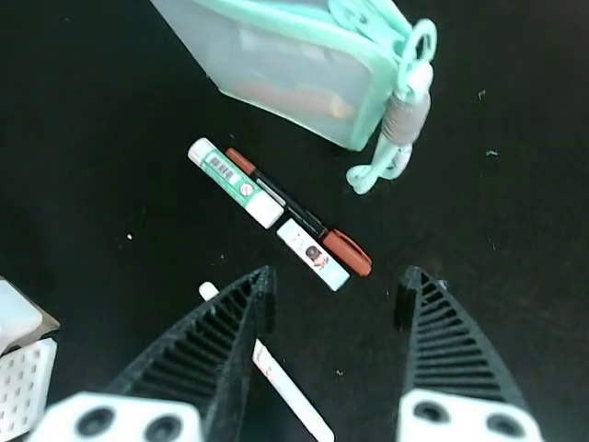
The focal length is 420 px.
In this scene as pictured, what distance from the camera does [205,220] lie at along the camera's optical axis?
13.05 inches

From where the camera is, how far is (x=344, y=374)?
310 millimetres

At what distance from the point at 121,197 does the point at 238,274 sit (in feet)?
0.37

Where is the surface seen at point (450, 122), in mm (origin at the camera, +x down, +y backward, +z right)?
(-80, -357, 135)

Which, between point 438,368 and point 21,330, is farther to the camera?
point 21,330

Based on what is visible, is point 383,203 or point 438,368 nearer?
point 438,368

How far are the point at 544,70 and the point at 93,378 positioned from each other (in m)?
0.45

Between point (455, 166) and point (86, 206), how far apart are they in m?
0.30

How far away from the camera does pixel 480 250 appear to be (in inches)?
13.12

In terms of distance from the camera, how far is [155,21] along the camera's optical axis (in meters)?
0.37

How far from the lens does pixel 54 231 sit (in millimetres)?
326

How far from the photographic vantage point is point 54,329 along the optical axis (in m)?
0.31

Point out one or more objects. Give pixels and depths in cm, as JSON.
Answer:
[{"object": "thin white pen", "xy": [277, 383], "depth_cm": 30.5}, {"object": "red-brown pen", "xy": [299, 213], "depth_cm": 33.3}]

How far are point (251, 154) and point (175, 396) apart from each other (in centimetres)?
27.5

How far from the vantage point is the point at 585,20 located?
14.99 inches

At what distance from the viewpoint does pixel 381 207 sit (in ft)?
1.11

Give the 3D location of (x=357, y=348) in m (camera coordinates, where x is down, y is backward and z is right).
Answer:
(0.099, -0.314, 0.049)
